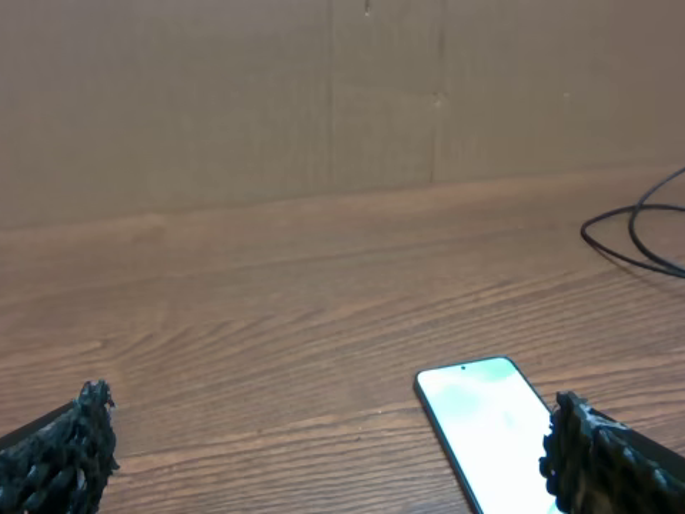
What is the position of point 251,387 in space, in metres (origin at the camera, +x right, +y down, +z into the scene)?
(-0.065, 0.093, 0.330)

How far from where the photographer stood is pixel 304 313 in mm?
405

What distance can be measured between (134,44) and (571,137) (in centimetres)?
59.6

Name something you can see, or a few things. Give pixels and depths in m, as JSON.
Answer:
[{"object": "brown wall", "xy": [306, 86], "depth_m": 0.567}]

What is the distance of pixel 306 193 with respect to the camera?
62.9 centimetres

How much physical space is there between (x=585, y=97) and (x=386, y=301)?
1.546 feet

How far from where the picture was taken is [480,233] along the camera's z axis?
0.53 m

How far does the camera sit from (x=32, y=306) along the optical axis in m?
0.42

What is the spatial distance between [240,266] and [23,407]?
0.22 meters

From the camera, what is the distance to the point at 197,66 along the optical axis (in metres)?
0.53

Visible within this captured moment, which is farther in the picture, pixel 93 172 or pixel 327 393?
pixel 93 172

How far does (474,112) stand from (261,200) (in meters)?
0.31

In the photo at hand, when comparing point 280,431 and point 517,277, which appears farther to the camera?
point 517,277

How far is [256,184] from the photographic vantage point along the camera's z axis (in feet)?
2.00

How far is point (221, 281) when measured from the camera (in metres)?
0.45

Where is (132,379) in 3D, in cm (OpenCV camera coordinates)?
(-15.5, 9.0, 33.8)

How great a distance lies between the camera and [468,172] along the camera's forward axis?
0.67 metres

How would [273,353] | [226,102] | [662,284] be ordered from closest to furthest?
[273,353] < [662,284] < [226,102]
